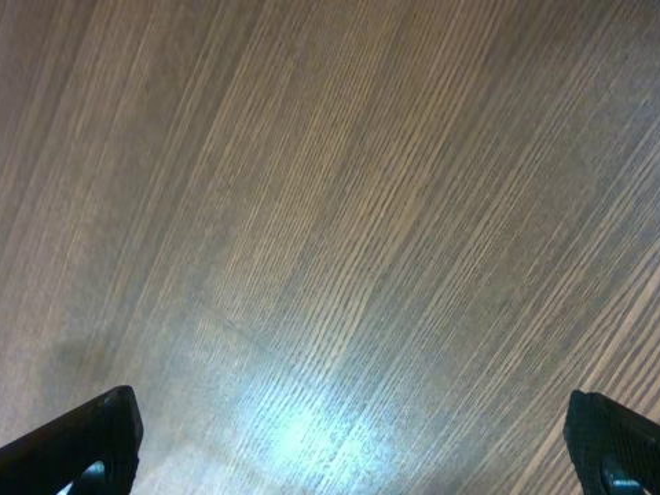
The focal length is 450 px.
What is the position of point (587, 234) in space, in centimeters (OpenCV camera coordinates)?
(13.0, -0.7, 21.4)

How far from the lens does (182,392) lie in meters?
0.31

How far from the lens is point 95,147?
1.039 feet

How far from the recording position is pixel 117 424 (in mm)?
88

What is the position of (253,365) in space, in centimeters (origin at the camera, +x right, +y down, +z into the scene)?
(-4.8, 7.5, 29.0)

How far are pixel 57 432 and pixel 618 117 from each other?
24.3cm

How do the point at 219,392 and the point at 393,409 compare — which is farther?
the point at 219,392

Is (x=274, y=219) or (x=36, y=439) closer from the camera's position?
(x=36, y=439)

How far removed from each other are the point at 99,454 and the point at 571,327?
216 mm

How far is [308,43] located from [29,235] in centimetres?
25.4

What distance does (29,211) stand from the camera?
0.34 m

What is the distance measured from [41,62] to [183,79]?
4.68 inches

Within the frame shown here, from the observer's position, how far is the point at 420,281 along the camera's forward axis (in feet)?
0.81

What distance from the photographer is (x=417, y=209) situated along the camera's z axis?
0.797 ft

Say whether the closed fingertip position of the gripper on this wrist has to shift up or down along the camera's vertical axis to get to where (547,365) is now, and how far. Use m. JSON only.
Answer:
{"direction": "down", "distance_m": 0.028}

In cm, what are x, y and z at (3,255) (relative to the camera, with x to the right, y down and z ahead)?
(-24.9, 0.6, 35.9)

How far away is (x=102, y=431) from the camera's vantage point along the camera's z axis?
8.4 centimetres

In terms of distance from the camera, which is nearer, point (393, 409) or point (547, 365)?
point (547, 365)

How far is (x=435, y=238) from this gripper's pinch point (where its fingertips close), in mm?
160

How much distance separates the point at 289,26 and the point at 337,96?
0.166ft

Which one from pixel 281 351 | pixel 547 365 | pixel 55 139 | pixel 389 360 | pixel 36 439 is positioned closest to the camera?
pixel 36 439

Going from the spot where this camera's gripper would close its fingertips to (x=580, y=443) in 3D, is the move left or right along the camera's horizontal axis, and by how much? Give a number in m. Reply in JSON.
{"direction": "right", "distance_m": 0.044}

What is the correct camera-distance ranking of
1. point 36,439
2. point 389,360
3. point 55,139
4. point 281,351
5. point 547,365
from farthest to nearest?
point 55,139
point 281,351
point 389,360
point 547,365
point 36,439

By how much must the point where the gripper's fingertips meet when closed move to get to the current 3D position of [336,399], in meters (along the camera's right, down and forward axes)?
(-0.003, 0.058, 0.178)

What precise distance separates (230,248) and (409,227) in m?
0.12

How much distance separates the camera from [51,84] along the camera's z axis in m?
0.33

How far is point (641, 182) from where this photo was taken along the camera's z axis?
203mm
